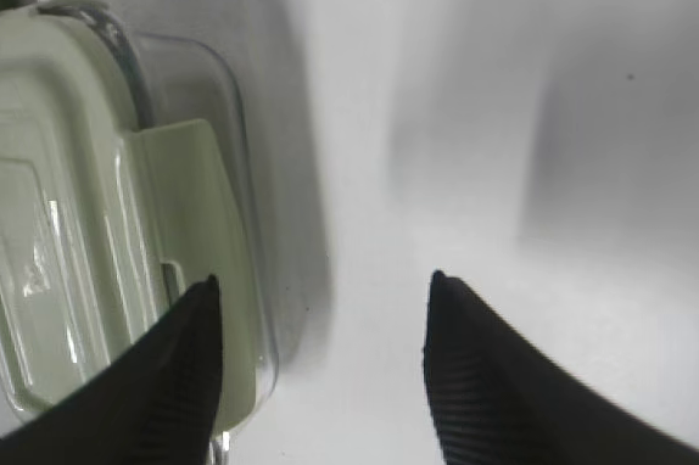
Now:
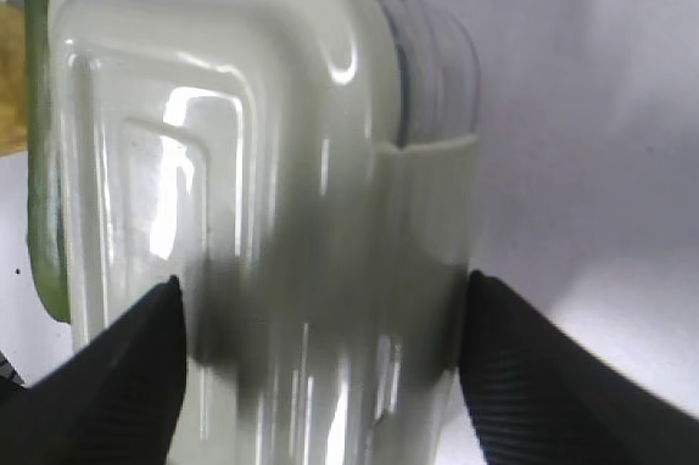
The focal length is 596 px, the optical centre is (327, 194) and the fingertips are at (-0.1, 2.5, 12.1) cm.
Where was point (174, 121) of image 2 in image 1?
[10, 151]
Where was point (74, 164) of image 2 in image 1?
out of view
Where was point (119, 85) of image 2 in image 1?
out of view
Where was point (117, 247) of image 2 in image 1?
[2, 259]
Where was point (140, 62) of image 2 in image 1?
out of view
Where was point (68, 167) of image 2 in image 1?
out of view
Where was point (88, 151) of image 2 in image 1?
out of view
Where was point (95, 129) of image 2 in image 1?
out of view
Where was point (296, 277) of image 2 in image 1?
[100, 239]
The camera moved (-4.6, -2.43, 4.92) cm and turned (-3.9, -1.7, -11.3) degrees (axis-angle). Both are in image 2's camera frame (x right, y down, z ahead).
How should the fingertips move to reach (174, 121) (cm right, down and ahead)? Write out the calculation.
In image 1: (10, 151)
Lens distortion: small
With the camera's turn undone = (10, 151) rotated by (3.9, 1.7, 11.3) degrees = (47, 52)
Parallax in x = 47 − 174 = -127 px
Pixels from centre = 47 − 327 = -280 px
Depth = (focal length × move right − pixels from centre × move ahead) ÷ parallax = (596 × (-4.6) − (-280) × 4.92) ÷ (-127) = (-2741.6 − (-1377.6)) ÷ (-127) = -1364 ÷ (-127) = 10.7 cm
Right of the camera = (x − centre x) × depth ÷ focal length = (174 − 327) × 10.7 ÷ 596 = -2.7 cm
Down from the camera = (y − centre y) × depth ÷ focal length = (121 − 194) × 10.7 ÷ 596 = -1.3 cm
From the fingertips = (right, down, depth) − fingertips = (-2.7, -1.3, 10.7) − (-0.1, 2.5, 12.1) = (-2.6, -3.8, -1.4) cm
If I closed now, would that point be between the fingertips? no
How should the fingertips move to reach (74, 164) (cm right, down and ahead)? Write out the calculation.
In image 1: out of view, so can't triangulate
Depth by eye ≈ 13.9 cm
Right of the camera = (x − centre x) × depth ÷ focal length = (74 − 327) × 13.9 ÷ 596 = -5.9 cm
Down from the camera = (y − centre y) × depth ÷ focal length = (164 − 194) × 13.9 ÷ 596 = -0.7 cm
From the fingertips = (right, down, depth) − fingertips = (-5.9, -0.7, 13.9) − (-0.1, 2.5, 12.1) = (-5.8, -3.2, 1.8) cm
If I closed now, would that point be between the fingertips? no
